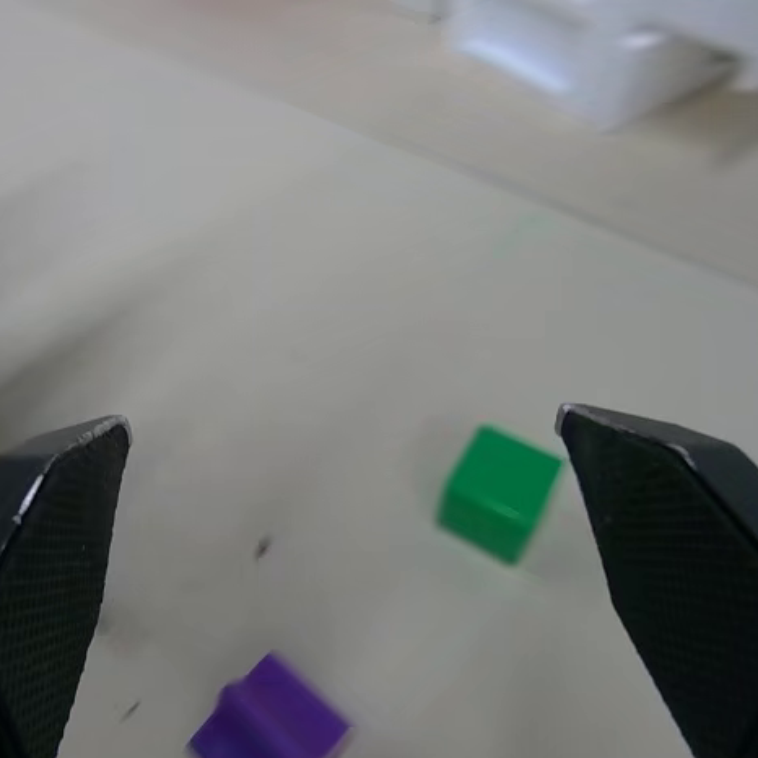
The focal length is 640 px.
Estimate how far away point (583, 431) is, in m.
0.096
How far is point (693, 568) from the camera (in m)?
0.069
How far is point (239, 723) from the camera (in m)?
0.162
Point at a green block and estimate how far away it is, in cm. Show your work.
Pixel: (500, 490)
Endpoints: (470, 542), (525, 443)
Apparent size = √((525 - 470)² + (542 - 443)²) = 113 px
True size ≈ 3.6 cm
Distance = focal length · true size / apparent size = 640 · 3.6 / 113 = 20.4 cm
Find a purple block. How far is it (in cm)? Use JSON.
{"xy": [267, 721], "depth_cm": 16.1}
